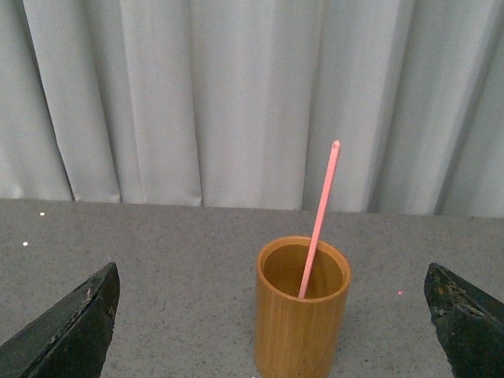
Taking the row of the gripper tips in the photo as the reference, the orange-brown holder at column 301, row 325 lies below it.
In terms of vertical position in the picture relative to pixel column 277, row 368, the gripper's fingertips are further up.
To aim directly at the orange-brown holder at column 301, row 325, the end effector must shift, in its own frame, down.
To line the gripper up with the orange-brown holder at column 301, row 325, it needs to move 5 centimeters to the right.
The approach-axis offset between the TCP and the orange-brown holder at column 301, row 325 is 14 centimeters.
